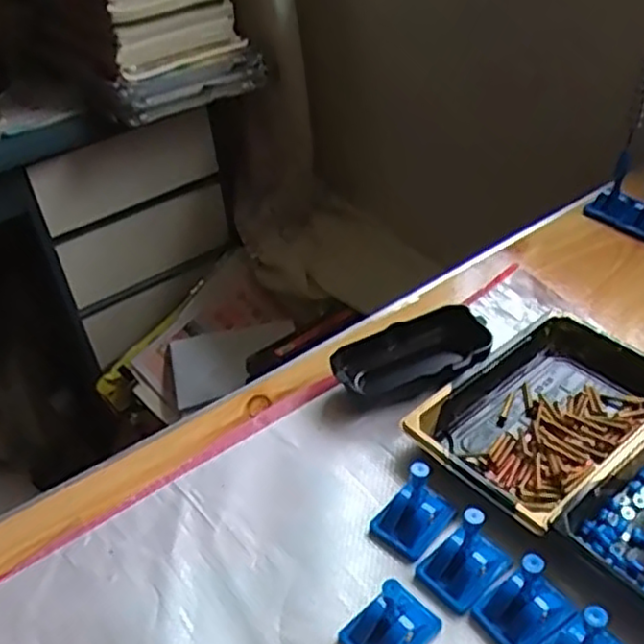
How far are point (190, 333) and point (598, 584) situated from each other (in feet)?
3.161

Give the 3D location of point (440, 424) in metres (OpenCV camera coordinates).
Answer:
(0.078, 0.068, 0.474)

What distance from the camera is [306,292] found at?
1221mm

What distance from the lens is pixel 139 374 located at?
1201 mm

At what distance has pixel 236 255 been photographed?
4.252 feet

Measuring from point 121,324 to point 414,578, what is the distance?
947 mm

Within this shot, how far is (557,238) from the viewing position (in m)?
0.636

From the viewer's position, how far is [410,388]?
0.491m

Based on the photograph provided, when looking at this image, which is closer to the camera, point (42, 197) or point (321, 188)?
point (42, 197)

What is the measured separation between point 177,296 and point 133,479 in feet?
2.745

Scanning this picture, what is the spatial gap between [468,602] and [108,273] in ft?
3.083

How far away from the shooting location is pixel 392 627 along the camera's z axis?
352 millimetres

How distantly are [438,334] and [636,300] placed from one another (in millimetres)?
172

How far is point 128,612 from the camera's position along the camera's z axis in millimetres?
381

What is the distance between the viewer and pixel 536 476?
42.9 centimetres

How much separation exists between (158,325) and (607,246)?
0.832 m

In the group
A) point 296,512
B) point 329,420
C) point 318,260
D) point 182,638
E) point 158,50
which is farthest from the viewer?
point 318,260

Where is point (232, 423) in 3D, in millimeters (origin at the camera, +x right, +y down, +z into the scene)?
(-61, 69, 488)

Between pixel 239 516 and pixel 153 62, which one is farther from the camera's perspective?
pixel 153 62

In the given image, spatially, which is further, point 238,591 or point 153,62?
point 153,62

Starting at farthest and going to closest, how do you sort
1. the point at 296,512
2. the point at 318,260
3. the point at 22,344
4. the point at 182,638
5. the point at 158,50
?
the point at 22,344, the point at 318,260, the point at 158,50, the point at 296,512, the point at 182,638

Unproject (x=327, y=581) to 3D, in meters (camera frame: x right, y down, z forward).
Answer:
(0.003, 0.141, 0.391)

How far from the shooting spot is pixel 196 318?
1257mm
